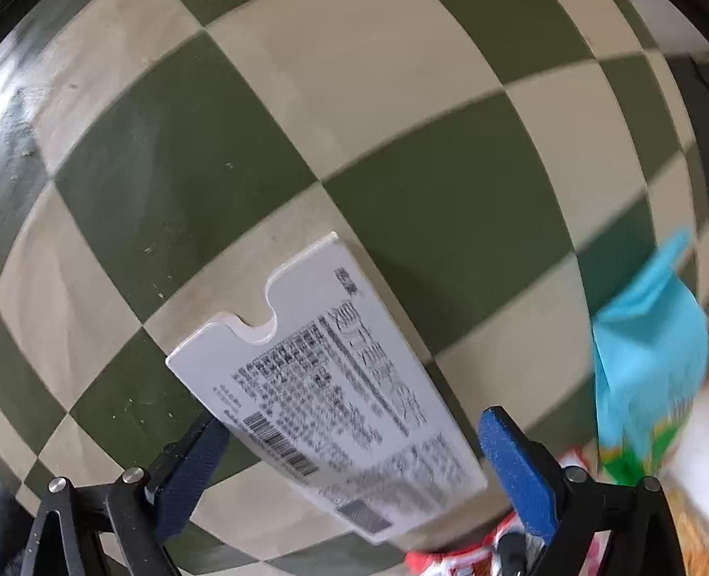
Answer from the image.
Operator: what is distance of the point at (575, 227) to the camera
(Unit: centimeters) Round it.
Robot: 12 centimeters
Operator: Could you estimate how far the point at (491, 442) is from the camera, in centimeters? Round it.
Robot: 10 centimeters
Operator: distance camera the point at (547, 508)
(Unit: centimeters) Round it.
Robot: 6 centimeters
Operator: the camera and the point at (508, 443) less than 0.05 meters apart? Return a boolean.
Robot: False
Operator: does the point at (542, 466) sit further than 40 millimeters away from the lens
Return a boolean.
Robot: True
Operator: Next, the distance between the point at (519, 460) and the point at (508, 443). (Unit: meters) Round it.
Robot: 0.01 meters
